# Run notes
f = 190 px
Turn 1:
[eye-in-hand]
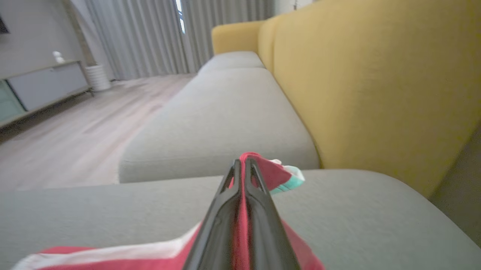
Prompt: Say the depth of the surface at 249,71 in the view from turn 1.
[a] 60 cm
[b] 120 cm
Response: b

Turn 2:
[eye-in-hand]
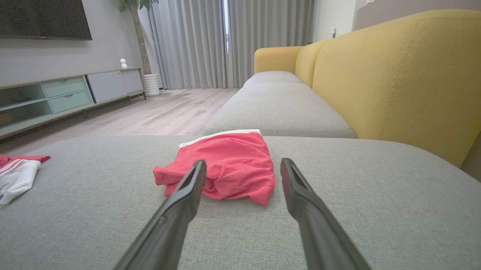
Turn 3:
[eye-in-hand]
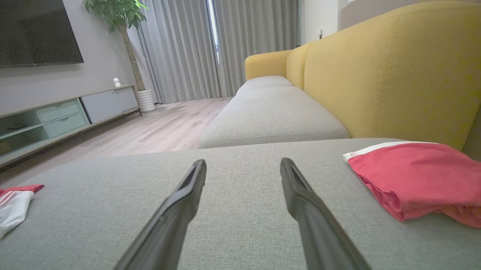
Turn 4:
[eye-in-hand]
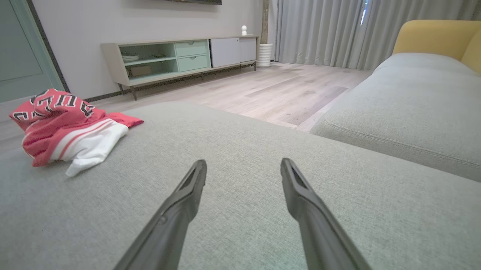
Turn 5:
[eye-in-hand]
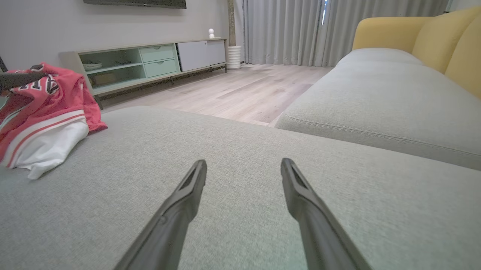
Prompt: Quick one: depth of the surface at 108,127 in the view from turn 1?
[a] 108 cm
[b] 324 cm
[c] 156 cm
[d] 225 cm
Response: c

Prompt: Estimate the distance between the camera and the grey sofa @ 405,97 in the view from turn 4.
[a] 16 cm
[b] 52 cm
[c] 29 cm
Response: b

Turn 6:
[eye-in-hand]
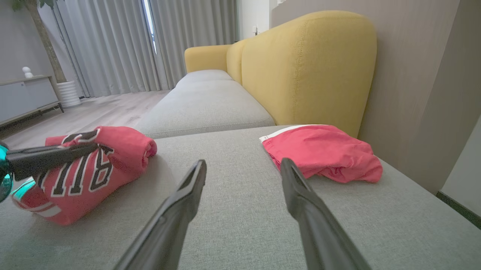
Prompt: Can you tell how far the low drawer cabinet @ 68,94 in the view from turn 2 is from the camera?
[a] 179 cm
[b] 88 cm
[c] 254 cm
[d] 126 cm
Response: a

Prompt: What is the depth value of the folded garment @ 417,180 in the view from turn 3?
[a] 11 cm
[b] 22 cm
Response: b

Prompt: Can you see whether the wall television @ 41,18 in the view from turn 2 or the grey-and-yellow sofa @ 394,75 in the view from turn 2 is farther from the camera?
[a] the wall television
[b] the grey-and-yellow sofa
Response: a

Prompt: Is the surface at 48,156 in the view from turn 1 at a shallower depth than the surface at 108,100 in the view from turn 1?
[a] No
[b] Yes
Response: b

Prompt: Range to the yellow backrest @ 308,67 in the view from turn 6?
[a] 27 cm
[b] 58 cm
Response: b

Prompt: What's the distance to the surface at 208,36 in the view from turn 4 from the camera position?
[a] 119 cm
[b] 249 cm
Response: b

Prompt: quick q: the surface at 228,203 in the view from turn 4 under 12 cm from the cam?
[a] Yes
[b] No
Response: b

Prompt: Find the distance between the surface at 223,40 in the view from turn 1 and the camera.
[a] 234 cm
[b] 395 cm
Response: a

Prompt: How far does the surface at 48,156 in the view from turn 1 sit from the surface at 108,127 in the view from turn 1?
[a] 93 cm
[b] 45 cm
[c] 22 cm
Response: b

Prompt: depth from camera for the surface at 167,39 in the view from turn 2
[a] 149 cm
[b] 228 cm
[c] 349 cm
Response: c

